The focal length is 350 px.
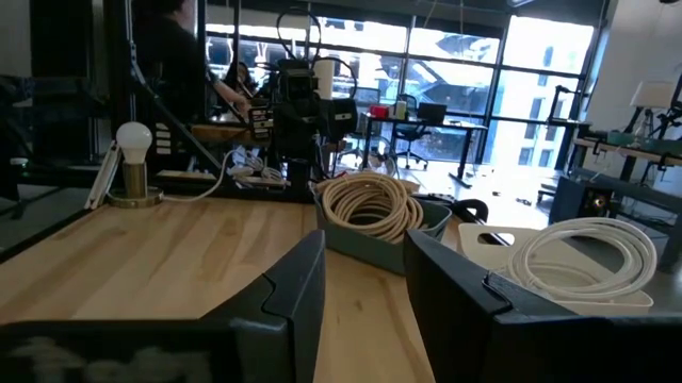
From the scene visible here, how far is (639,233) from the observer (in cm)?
39.8

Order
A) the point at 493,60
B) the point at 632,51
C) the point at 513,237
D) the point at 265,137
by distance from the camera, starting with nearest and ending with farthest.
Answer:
the point at 513,237 → the point at 265,137 → the point at 632,51 → the point at 493,60

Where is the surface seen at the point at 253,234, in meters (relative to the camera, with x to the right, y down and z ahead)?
(-0.143, 0.073, 0.582)

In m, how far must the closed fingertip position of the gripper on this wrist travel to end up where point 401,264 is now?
0.41

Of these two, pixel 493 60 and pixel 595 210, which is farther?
pixel 493 60

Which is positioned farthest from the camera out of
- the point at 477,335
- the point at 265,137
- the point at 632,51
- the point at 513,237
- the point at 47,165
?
the point at 632,51

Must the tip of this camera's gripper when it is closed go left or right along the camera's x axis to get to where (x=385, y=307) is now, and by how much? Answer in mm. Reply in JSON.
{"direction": "right", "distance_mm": 46}

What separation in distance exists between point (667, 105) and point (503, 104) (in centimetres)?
183.1

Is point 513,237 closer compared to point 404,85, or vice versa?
point 513,237

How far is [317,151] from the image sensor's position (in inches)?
28.75

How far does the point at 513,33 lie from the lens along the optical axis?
417.3 centimetres

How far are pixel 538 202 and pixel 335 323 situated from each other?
382.5cm

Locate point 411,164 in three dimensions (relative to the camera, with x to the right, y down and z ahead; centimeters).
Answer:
(88.3, -32.2, 425.6)

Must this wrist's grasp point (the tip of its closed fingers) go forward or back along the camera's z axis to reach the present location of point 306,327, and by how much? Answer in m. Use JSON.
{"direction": "back", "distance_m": 0.036}

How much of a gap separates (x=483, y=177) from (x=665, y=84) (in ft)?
5.92

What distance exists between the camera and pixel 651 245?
38.1cm

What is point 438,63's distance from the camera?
4.28 meters

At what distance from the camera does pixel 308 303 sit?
0.245ft

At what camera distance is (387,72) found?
426.3 centimetres

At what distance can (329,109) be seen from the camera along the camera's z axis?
1.935 ft

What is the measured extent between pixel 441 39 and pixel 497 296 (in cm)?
471.0

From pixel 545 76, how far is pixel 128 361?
5.10 metres

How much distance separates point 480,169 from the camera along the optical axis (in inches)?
170.63

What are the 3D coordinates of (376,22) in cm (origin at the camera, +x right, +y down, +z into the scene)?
(44.7, -200.5, 414.9)

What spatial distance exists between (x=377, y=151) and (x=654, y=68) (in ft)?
9.24

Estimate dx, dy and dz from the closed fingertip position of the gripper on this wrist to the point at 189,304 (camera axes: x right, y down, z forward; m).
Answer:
(-0.180, 0.110, 0.283)

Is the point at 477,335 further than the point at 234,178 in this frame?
No
